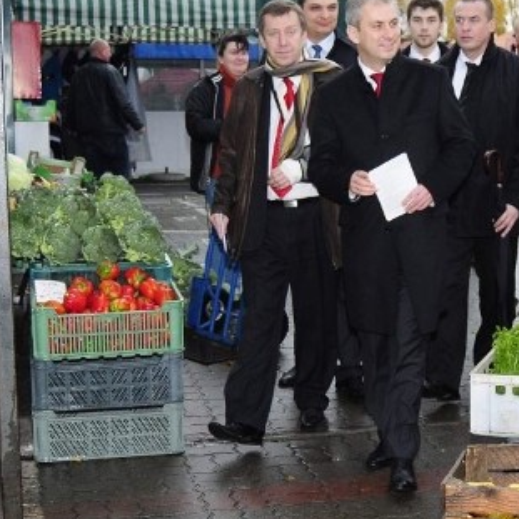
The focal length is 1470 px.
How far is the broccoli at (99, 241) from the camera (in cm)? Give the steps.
Edge pixels: (81, 250), (121, 249)
Physical span ≈ 22.2 cm
Span in pixels = √((121 − 81)² + (250 − 249)²) = 40 px
Distance = focal length × physical span ÷ span in pixels = 1470 × 22.2 ÷ 40 = 815.9 cm
